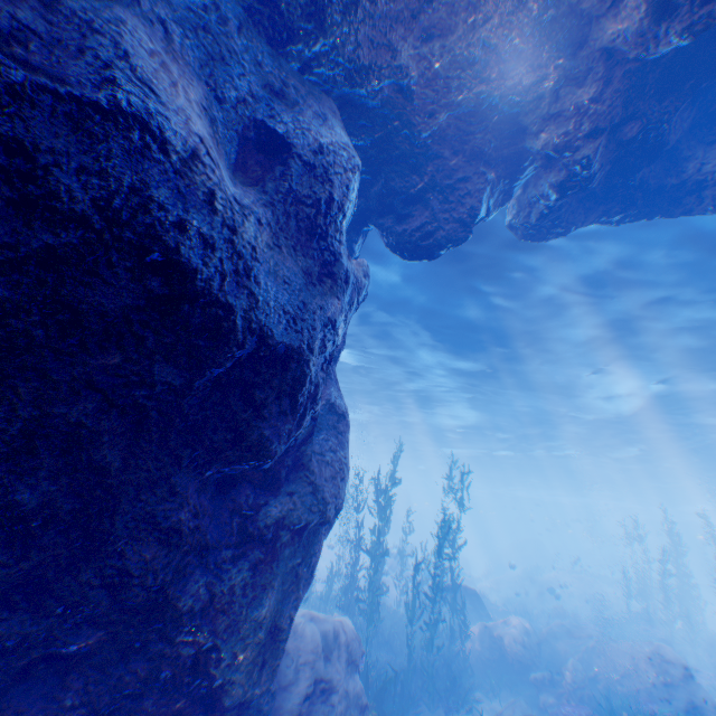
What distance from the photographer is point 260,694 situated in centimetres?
498

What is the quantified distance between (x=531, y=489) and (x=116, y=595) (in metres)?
61.7

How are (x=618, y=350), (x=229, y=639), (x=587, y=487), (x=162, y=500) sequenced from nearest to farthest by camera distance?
(x=162, y=500)
(x=229, y=639)
(x=618, y=350)
(x=587, y=487)

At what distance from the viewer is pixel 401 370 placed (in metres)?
20.1

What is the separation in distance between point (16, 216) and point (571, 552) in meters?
72.2

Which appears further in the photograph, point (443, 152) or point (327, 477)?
point (443, 152)

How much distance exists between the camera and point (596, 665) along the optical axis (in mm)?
14469

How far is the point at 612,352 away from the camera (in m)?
15.1

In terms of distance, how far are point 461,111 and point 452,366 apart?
46.4 ft

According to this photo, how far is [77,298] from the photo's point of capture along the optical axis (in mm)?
2408

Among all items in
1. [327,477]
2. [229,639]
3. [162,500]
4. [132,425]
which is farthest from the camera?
[327,477]

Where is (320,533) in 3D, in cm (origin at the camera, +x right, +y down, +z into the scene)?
(-59, 276, 565)

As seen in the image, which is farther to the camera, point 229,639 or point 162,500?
point 229,639

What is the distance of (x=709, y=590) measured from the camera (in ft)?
132

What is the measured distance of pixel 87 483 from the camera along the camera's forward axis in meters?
2.86

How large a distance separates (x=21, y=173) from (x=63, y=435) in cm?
175

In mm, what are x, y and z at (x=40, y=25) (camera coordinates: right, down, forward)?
(-1973, -2070, 2227)

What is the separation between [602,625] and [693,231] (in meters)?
24.6

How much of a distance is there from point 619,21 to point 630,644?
2014cm

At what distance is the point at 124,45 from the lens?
2641 millimetres

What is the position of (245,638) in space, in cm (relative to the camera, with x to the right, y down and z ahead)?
(-124, 309, 395)

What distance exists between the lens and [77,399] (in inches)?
104
